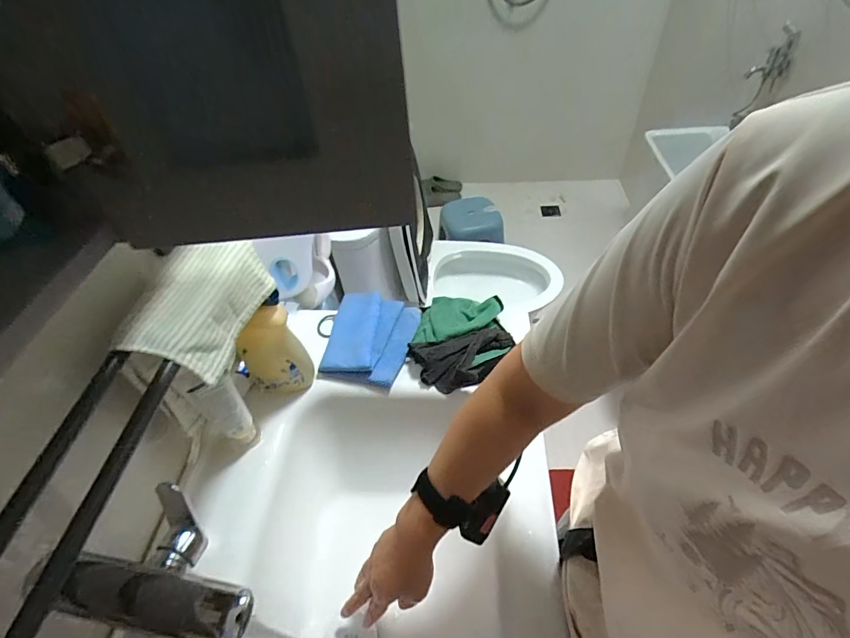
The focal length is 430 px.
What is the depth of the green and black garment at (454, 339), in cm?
68.8
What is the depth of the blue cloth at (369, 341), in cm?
71.0
